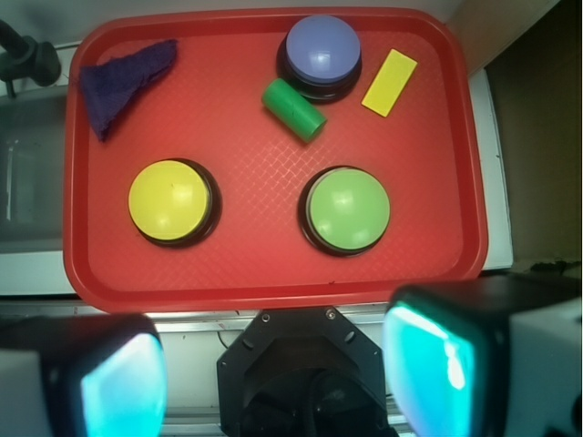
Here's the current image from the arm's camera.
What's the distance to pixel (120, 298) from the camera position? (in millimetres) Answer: 283 mm
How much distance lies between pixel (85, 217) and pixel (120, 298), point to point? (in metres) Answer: 0.088 m
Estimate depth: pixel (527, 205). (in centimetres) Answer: 28.4 cm
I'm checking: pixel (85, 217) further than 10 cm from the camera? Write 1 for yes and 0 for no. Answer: 1
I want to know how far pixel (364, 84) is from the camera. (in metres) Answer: 0.312 m
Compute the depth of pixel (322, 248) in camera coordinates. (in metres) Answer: 0.286 m
